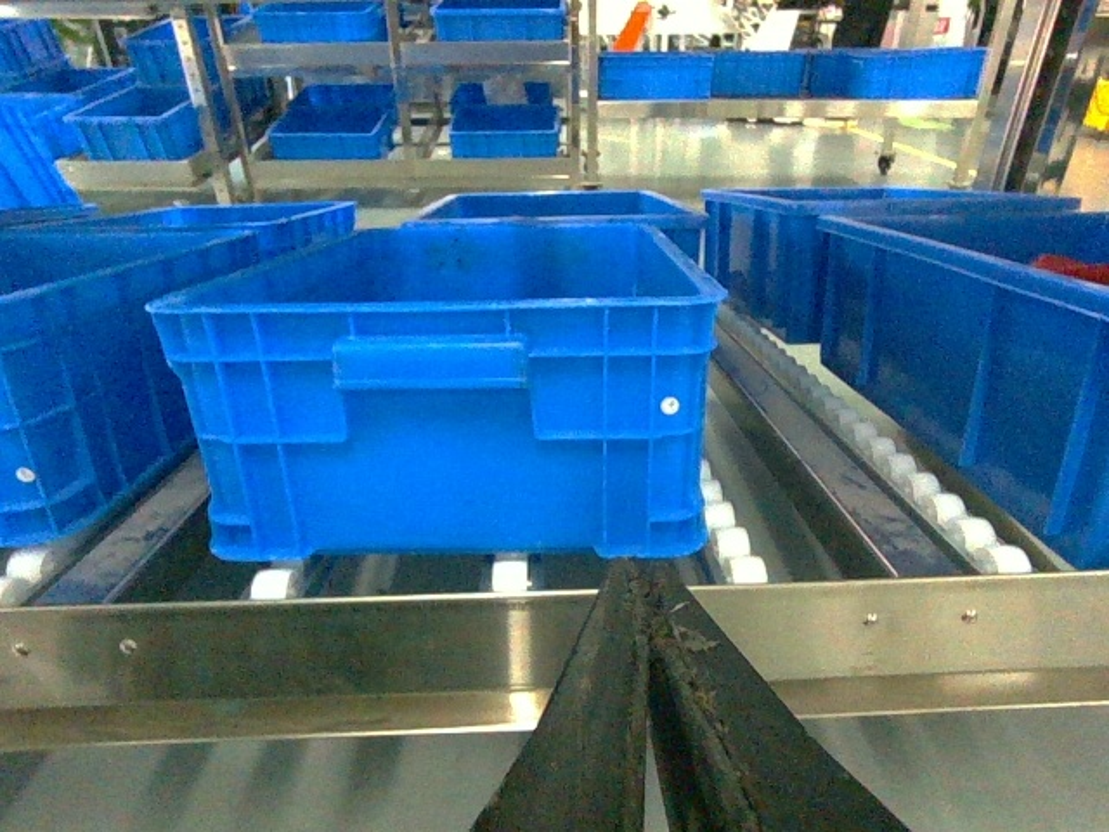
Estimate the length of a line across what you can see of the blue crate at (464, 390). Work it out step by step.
Actual size: about 29.4 cm
Opposite edges: (187, 394), (703, 388)
Size in pixels = sqrt((703 - 187)^2 + (394 - 388)^2) = 516 px
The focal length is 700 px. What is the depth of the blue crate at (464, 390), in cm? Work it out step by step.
Depth = focal length * actual size / size in pixels = 700 * 29.4 / 516 = 39.9 cm
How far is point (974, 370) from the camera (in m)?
0.519
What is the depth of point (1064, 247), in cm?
80.6
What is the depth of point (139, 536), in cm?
43.1
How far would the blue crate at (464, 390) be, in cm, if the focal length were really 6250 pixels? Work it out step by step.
Depth = focal length * actual size / size in pixels = 6250 * 29.4 / 516 = 356.1 cm
